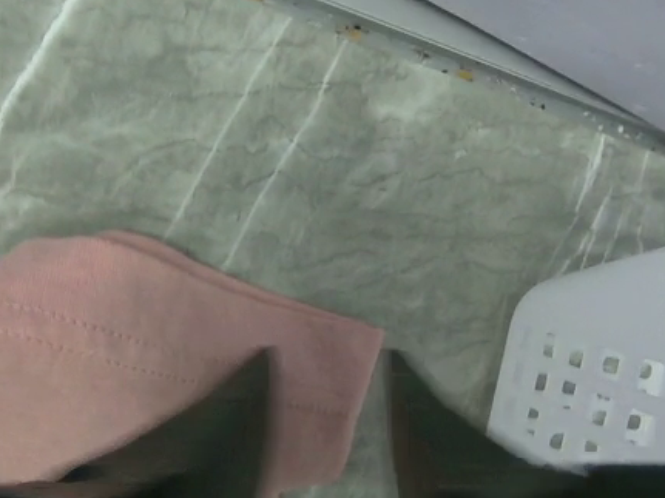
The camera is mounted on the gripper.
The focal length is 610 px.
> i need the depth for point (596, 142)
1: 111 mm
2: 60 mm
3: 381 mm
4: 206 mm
4: 206 mm
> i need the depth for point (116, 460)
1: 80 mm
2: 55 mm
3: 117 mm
1: 80 mm
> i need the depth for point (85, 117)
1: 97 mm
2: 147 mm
2: 147 mm
